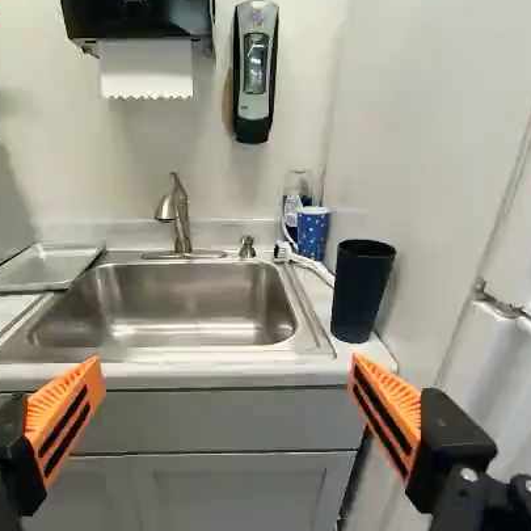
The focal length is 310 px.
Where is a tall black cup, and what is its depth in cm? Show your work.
Position in the image: (363, 291)
Edge pixels: (357, 342), (367, 240)
Apparent size = √((367 - 357)² + (342 - 240)²) = 102 px
True size ≈ 17.8 cm
Distance from the camera = focal length × true size / apparent size = 310 × 17.8 / 102 = 54.1 cm
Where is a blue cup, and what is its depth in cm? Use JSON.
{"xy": [311, 232], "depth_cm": 82.8}
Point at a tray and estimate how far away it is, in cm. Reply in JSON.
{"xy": [41, 269], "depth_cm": 84.4}
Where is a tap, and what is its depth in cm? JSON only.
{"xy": [175, 214], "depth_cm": 69.2}
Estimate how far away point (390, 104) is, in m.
0.525
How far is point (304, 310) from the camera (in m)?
0.657
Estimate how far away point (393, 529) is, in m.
0.511
